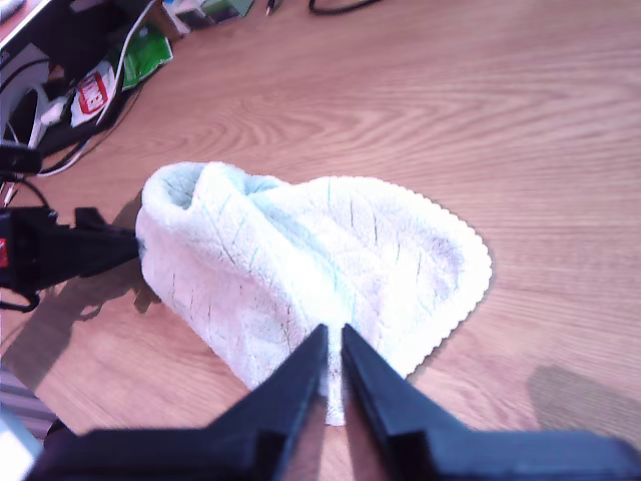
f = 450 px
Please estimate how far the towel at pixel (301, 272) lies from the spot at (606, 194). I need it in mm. 147 mm.
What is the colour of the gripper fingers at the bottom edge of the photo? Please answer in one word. Black
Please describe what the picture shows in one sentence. The picture shows a white cloth lying crumpled on a wooden-looking surface, with a dark robotic gripper touching it from the left, another gripper in the foreground, and some cables and assorted items in the upper left corner.
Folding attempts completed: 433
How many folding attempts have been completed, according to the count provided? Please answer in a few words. 433 folding attempts
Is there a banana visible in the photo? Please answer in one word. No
